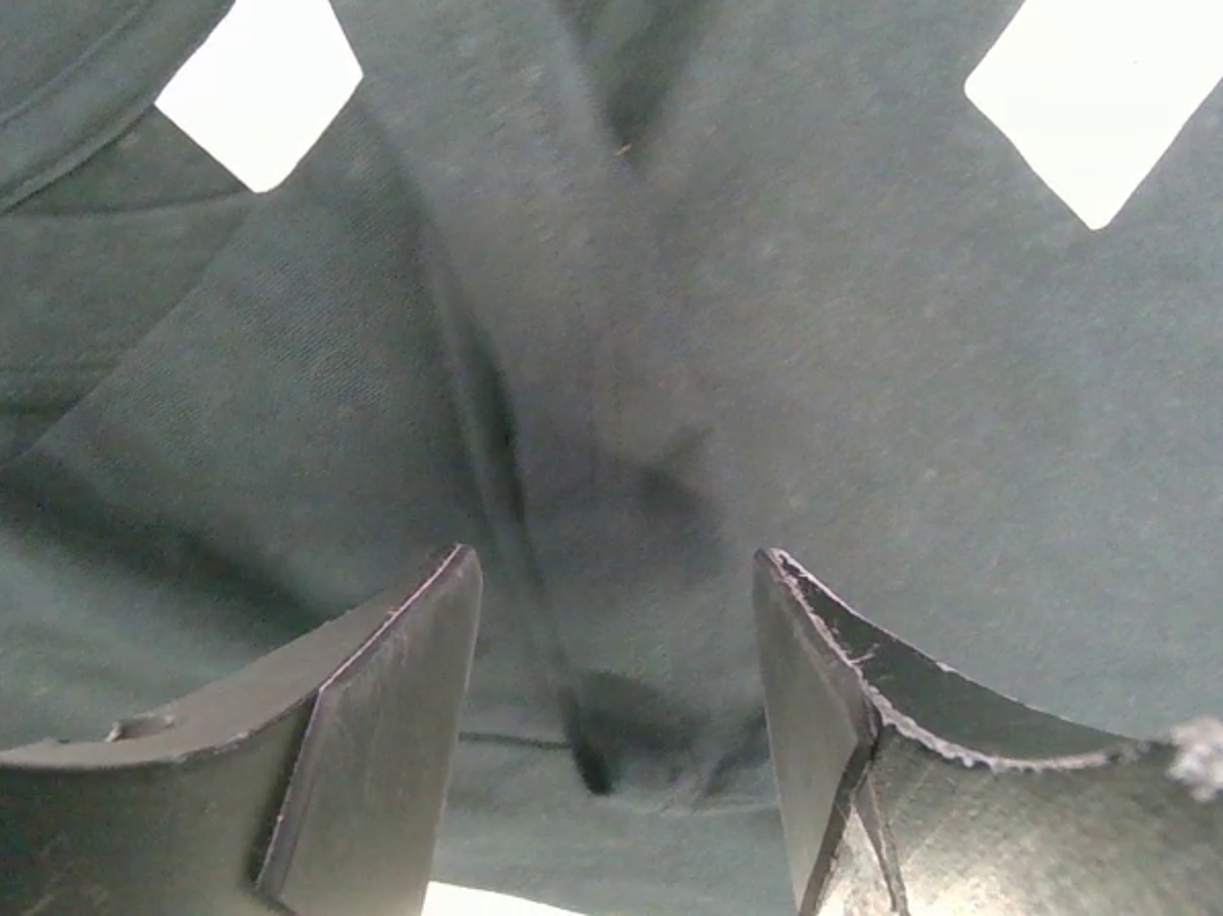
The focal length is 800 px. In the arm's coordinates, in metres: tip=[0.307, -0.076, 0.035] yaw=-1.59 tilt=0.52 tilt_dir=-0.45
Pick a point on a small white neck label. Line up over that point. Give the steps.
Small white neck label: at (256, 97)
Where the gripper would land: (593, 512)
Gap right in the picture ≈ -0.054 m
Gap up in the picture ≈ 0.080 m
Picture right, in the arm's axes = (cos(yaw), sin(yaw)) = (cos(-1.59), sin(-1.59)) = (-0.019, -1.000)
Picture up, in the arm's axes = (-sin(yaw), cos(yaw)) = (1.000, -0.019)
Move = gap right * picture right + gap up * picture up = -0.054 * (-0.019, -1.000) + 0.080 * (1.000, -0.019) = (0.081, 0.052) m
Goal = tip + move = (0.307, -0.076) + (0.081, 0.052) = (0.388, -0.024) m
Distance to move = sqrt(0.081^2 + 0.052^2) = 0.096 m
Lined up before moving (within 0.02 m)? 0.096 >= 0.02, so no
